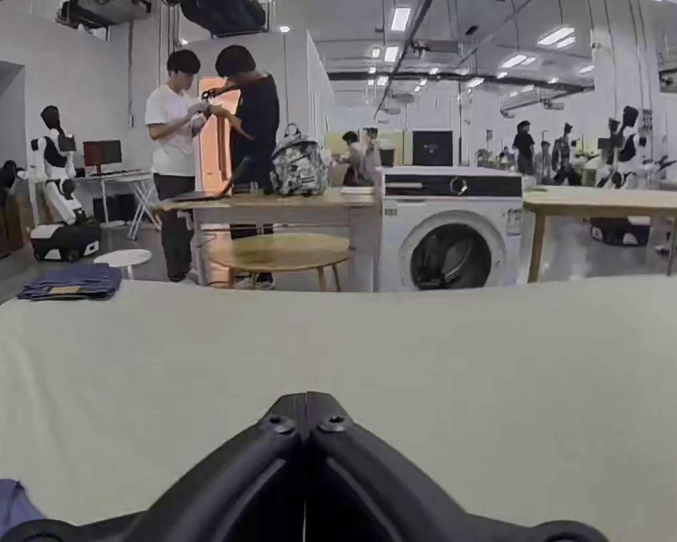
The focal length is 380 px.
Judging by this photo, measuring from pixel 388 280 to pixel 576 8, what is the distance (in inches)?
312.19

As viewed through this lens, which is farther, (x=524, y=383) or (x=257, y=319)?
(x=257, y=319)

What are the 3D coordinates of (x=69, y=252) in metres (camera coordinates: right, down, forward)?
(-2.529, -0.118, 2.974)

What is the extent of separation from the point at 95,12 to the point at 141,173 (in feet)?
8.984

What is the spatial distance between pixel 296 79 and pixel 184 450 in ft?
21.085

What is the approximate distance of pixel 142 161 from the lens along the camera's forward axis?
542.6 centimetres

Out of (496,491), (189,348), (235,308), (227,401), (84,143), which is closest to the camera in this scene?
(496,491)

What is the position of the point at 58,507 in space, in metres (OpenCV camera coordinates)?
(-0.296, 0.276, 0.289)

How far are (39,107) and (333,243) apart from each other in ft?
14.867

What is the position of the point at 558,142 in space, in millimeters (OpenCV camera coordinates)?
(4059, -2189, 5902)

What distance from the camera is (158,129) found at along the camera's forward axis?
2012 mm

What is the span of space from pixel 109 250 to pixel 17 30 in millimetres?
3196

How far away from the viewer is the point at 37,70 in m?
3.351

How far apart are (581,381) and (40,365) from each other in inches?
37.24

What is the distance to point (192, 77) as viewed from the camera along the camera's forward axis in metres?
2.106

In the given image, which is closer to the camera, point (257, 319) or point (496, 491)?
point (496, 491)

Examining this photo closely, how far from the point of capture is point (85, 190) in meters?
4.643

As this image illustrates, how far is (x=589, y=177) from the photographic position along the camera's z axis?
5679 millimetres

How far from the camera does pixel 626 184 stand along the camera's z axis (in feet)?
11.402

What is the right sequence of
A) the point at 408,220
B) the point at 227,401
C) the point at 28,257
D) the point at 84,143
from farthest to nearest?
the point at 84,143 → the point at 28,257 → the point at 408,220 → the point at 227,401

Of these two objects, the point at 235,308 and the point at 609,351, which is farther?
the point at 235,308

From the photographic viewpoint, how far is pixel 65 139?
9.398 feet

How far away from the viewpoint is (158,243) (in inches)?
153.41
